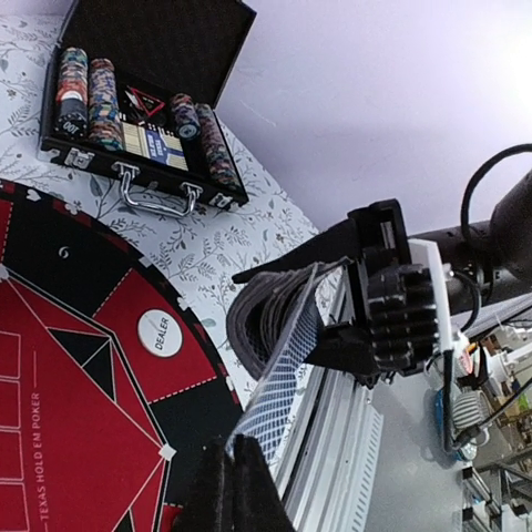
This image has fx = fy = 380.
How wide does the hand have to open to take the white DEALER disc seen at [160, 333] in centimeters? A rough figure will do. Say it as you would aloud. five centimetres
How much is the distance from the deck seen at [266, 310] to the white DEALER disc seen at [160, 333] in centimeters? A rough figure will do. Say it as you would aloud. twenty-one centimetres
Tell me: the white DEALER disc seen at [160, 333] or the open black case seen at [146, 111], which is nearer the camera? the white DEALER disc
